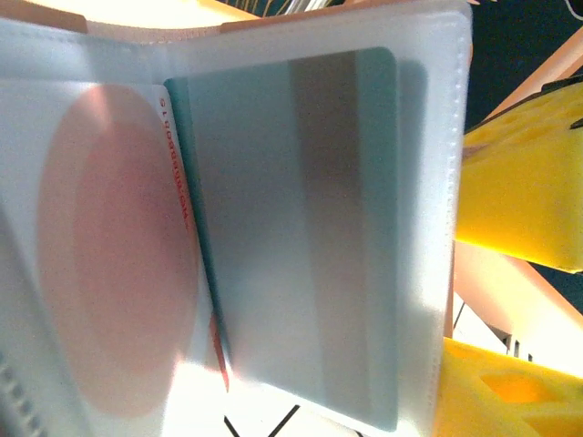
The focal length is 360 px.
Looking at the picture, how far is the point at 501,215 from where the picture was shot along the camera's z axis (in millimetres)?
88

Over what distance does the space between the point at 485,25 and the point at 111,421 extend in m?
0.732

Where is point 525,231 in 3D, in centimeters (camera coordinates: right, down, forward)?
(5.7, 0.3, 8.6)

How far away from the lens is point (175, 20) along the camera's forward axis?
572mm

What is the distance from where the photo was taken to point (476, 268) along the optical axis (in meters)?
0.658

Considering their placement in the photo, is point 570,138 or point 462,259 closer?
point 570,138

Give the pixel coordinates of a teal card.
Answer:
(301, 228)

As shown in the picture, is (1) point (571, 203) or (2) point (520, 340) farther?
(2) point (520, 340)

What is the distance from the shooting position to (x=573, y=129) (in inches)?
3.10

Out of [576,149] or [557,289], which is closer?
[576,149]

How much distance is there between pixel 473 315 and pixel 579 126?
2.051ft

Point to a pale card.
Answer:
(119, 264)

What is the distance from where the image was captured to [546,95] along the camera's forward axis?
0.116 m

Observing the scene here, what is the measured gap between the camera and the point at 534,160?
0.267ft

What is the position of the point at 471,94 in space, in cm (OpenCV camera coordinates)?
(31.4, -21.9, 61.9)

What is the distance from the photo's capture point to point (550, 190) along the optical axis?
0.266ft

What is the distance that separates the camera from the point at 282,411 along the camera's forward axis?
302 millimetres

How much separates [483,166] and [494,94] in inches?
24.62

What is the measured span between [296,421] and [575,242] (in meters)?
0.281
